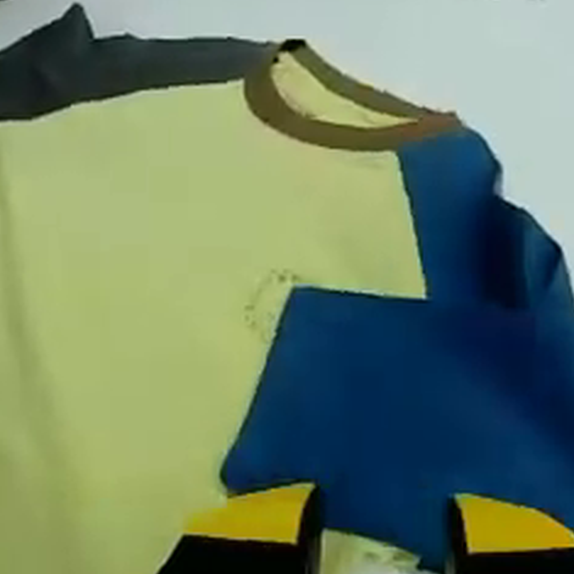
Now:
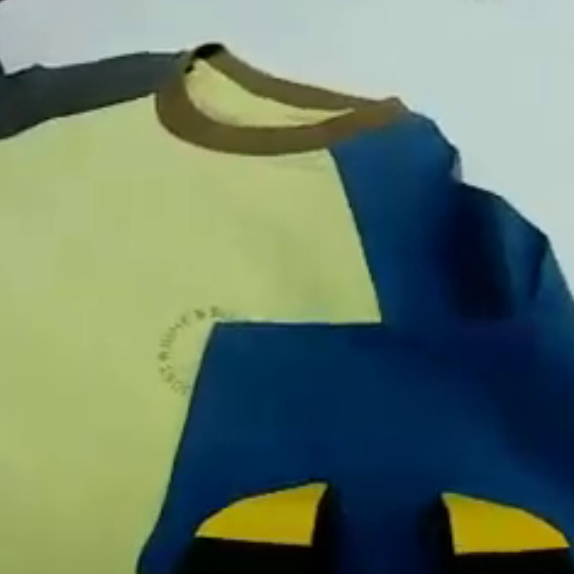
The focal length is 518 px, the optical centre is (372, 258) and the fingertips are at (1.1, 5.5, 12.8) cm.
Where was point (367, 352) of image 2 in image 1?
[411, 319]
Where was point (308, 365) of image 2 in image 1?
[368, 330]
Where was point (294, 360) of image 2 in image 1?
[357, 325]
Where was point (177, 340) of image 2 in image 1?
[261, 296]
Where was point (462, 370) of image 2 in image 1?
[482, 341]
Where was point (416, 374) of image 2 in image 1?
[451, 348]
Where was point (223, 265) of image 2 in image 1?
[296, 238]
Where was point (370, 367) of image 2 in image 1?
[416, 337]
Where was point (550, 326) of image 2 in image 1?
[553, 317]
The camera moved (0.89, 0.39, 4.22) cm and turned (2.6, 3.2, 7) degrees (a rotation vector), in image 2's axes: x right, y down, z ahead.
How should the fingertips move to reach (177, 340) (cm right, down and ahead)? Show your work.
Same point in image 1: (261, 296)
Lens distortion: too large to triangulate
Depth ≈ 15.8 cm
Right of the camera ≈ -6.3 cm
Down from the camera ≈ 2.7 cm
Offset = (right, down, depth) - fingertips = (-6.3, 2.7, 15.8) - (1.1, 5.5, 12.8) = (-7.4, -2.8, 3.0) cm
Between the fingers? no
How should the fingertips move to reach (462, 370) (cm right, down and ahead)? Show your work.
Same point in image 1: (482, 341)
Lens distortion: too large to triangulate
Depth ≈ 13.6 cm
Right of the camera = (x - centre x) · depth / focal length = (462 - 372) · 13.6 / 518 = 2.4 cm
Down from the camera = (y - centre y) · depth / focal length = (370 - 258) · 13.6 / 518 = 2.9 cm
Offset = (right, down, depth) - fingertips = (2.4, 2.9, 13.6) - (1.1, 5.5, 12.8) = (1.3, -2.6, 0.8) cm
Between the fingers? no
